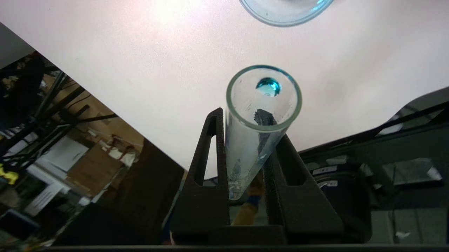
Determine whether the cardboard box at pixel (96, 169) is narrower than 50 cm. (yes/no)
yes

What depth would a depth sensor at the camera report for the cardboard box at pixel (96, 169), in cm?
225 cm

